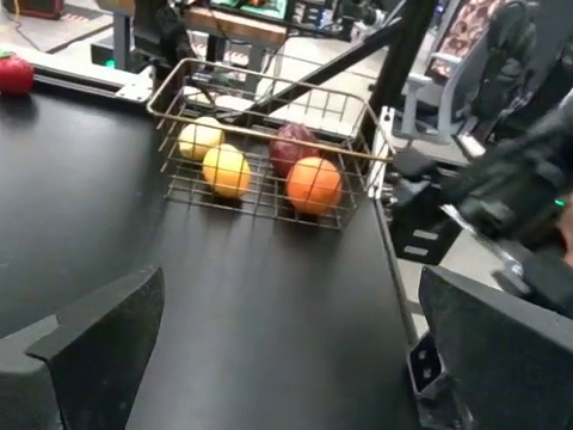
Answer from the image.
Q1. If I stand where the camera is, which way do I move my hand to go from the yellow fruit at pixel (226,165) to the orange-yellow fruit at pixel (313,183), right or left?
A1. Right

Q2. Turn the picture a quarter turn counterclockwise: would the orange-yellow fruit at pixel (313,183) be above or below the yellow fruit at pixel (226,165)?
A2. Above

